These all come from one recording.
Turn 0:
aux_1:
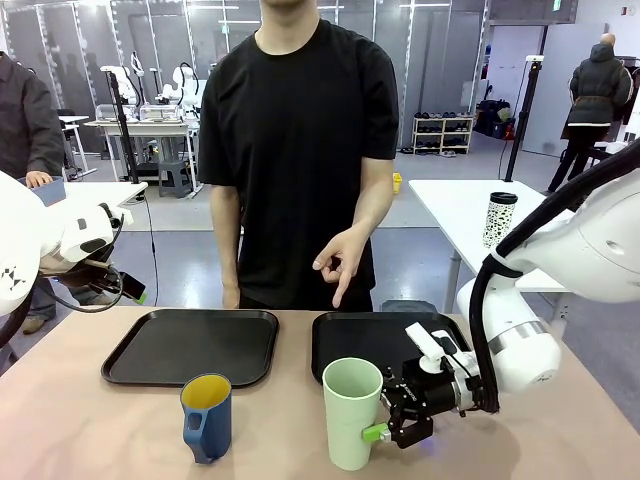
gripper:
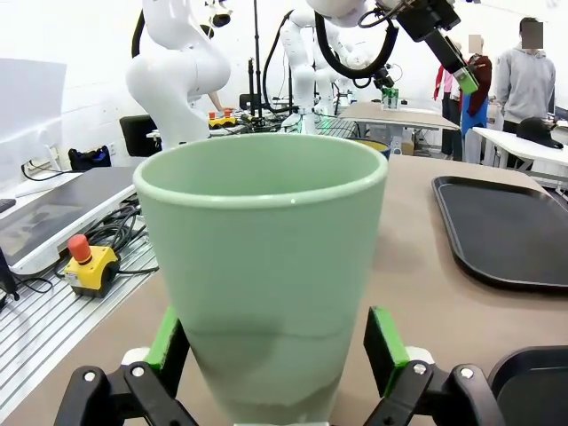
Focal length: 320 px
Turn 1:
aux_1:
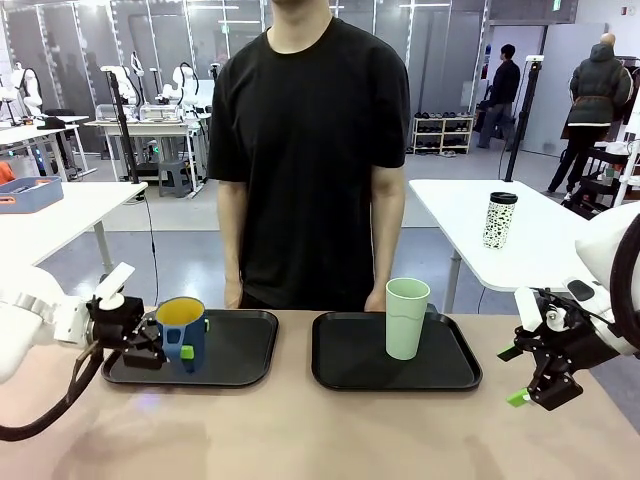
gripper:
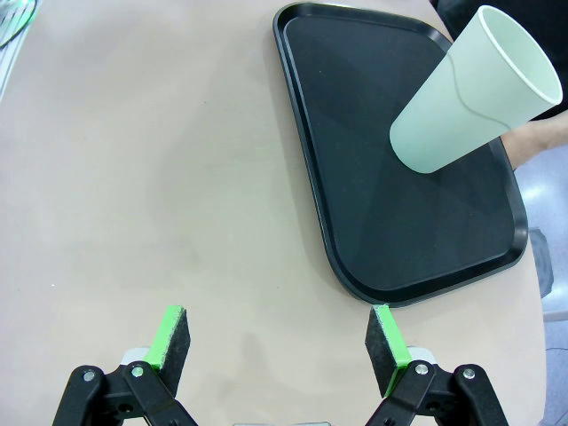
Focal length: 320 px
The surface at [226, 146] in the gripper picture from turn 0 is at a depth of 12.4 cm.
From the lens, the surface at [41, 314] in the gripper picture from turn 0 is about 43.0 cm away.
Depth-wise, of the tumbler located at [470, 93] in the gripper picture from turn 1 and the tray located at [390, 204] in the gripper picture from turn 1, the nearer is the tumbler.
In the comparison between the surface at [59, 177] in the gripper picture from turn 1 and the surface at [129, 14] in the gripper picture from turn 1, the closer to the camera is the surface at [59, 177] in the gripper picture from turn 1.
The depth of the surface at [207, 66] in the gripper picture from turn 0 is 61.7 cm.
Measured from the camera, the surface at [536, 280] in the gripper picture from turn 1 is 30.5 cm away.
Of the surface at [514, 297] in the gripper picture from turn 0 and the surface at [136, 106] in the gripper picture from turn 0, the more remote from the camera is the surface at [136, 106] in the gripper picture from turn 0.
